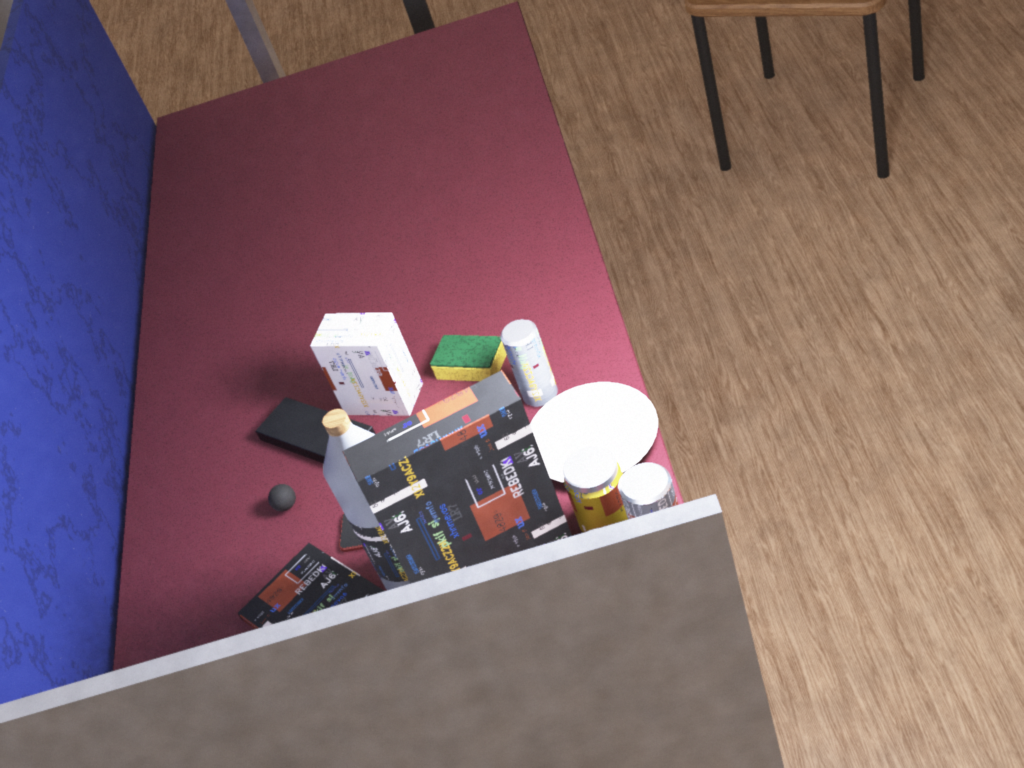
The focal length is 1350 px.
Prompt: What's the camera depth reading for the ball @ <281, 497> in metres? Answer in JSON.
Response: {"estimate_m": 1.94}

Prompt: Calculate the distance from pixel <393, 330> to the box @ <460, 482>. Use metres. Answer in JSON.
Response: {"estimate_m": 0.44}

Prompt: Is pixel <387, 163> farther from the camera than the sponge @ <468, 357>, or is it the other way around? Answer in JSON.
Response: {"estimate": "pixel <387, 163>"}

Prompt: Give me the depth of the jar @ <594, 487>. Use metres. Answer in JSON.
Response: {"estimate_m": 1.70}

Prompt: nearer the camera? the box @ <460, 482> or pixel <393, 330>
Answer in JSON.
Response: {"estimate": "box @ <460, 482>"}

Prompt: Taking depth into account, what's the distance between the ball @ <281, 497> and the sponge @ <468, 357> in metres? Answer in JSON.
Response: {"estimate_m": 0.35}

Prompt: Give me the range from the camera to pixel <781, 232>. Use metres. Answer in JSON.
Response: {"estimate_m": 3.07}

